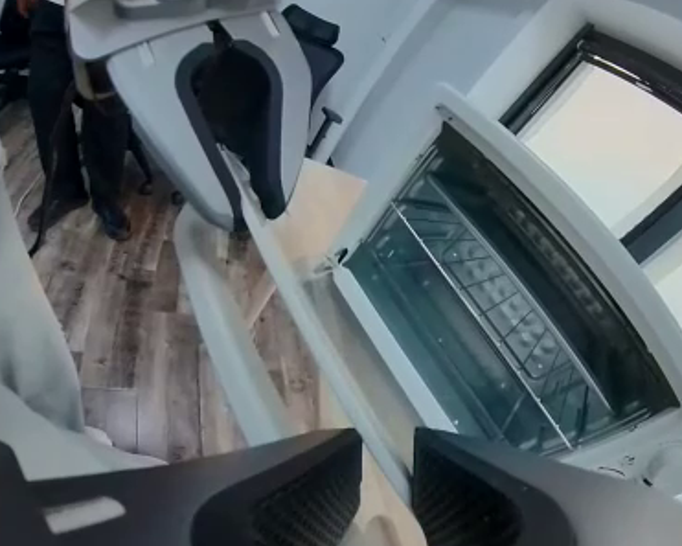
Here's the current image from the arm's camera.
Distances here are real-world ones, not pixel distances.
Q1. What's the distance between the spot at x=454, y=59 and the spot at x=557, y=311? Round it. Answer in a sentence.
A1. The spot at x=454, y=59 and the spot at x=557, y=311 are 156 cm apart.

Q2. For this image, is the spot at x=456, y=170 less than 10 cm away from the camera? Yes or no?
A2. no

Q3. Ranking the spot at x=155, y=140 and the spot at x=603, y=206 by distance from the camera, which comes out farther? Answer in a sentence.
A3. From the camera's viewpoint, the farther of the spot at x=155, y=140 and the spot at x=603, y=206 is the spot at x=603, y=206.

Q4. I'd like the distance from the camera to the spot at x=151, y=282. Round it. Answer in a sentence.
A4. The range from the camera to the spot at x=151, y=282 is 101 cm.

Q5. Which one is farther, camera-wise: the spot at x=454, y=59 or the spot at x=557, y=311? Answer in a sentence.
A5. Ranking the spot at x=454, y=59 and the spot at x=557, y=311 by depth, the farther comes out as the spot at x=454, y=59.

